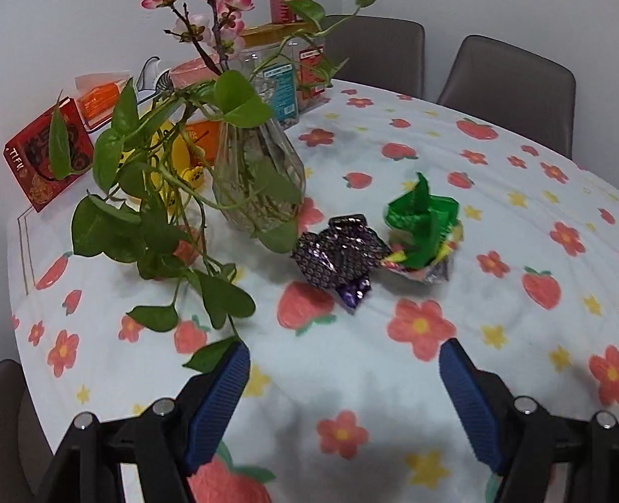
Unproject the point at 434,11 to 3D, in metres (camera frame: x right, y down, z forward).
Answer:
(0.388, -0.825, 0.733)

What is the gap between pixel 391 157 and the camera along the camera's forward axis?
0.398m

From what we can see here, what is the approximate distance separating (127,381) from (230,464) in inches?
4.72

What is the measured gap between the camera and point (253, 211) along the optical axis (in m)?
0.277

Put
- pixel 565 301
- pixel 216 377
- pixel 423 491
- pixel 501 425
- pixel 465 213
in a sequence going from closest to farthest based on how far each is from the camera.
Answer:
1. pixel 501 425
2. pixel 216 377
3. pixel 423 491
4. pixel 565 301
5. pixel 465 213

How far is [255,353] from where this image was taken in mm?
231

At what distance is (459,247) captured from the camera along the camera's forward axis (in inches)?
11.14

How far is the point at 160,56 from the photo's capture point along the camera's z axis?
22.84 inches

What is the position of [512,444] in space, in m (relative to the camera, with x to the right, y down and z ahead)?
(0.050, 0.049, 0.053)

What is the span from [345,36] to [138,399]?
3.608 ft

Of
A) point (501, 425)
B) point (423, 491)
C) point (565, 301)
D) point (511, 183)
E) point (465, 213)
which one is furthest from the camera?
point (511, 183)

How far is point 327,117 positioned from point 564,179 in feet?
1.376

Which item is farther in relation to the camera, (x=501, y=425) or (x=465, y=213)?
(x=465, y=213)

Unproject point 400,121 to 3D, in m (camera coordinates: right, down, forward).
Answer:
(0.151, -0.225, 0.476)

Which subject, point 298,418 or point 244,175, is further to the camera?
point 244,175

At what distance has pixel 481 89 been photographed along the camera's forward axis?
71.5 centimetres

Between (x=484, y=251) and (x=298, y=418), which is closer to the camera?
(x=298, y=418)

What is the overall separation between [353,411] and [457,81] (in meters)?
0.934

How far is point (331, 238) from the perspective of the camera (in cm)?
25.0

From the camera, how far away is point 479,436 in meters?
0.066

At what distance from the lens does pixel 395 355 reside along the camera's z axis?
219 mm

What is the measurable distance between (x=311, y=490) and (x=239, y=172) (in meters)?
0.259

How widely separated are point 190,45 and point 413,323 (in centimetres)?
82.3
